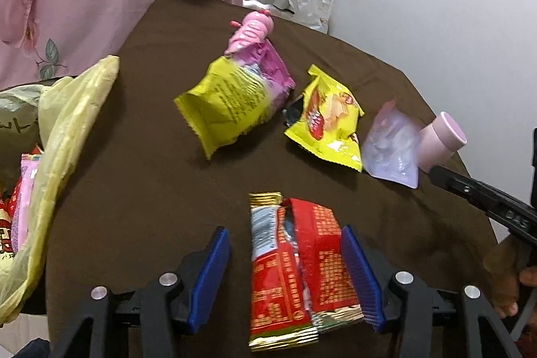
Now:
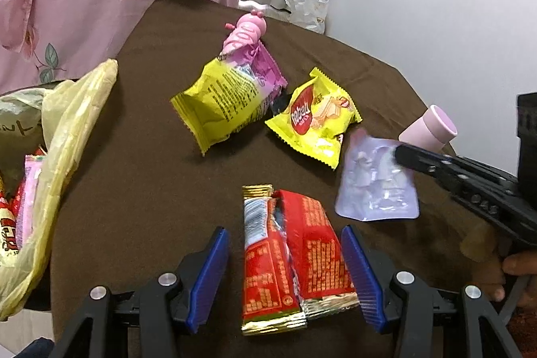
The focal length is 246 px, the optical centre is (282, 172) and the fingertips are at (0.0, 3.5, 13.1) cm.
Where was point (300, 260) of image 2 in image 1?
[311, 272]
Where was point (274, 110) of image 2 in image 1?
[287, 115]
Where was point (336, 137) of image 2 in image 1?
[351, 137]
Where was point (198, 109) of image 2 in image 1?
[203, 109]
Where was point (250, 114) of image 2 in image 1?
[259, 116]
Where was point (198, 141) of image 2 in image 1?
[203, 143]
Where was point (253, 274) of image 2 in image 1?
[262, 288]
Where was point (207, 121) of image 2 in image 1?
[213, 123]
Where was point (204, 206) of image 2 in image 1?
[210, 211]
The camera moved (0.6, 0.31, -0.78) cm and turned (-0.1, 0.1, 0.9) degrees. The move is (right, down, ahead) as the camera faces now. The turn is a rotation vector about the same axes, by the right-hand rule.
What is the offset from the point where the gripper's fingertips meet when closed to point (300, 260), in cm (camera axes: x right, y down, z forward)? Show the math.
Match in image 1: (311, 272)
Lens distortion: too large to triangulate
Estimated depth ≈ 12.1 cm
Right of the camera ≈ 0.9 cm
Down from the camera ≈ 4.6 cm
Offset = (right, down, depth) − fingertips = (0.9, 4.6, 12.1) − (0.0, 3.5, 13.1) = (0.9, 1.1, -1.0) cm
Between the fingers? yes
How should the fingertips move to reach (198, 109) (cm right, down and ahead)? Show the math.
Match in image 1: (203, 109)
Lens distortion: small
Without the rotation = (203, 109) rotated by (0.1, -0.1, -0.9) degrees = (202, 110)
Disparity in x = 202 − 198 = 4 px, too small to triangulate
Estimated depth ≈ 14.4 cm
Right of the camera ≈ -5.3 cm
Down from the camera ≈ -4.0 cm
Offset = (right, down, depth) − fingertips = (-5.3, -4.0, 14.4) − (0.0, 3.5, 13.1) = (-5.3, -7.5, 1.3) cm
Between the fingers? no
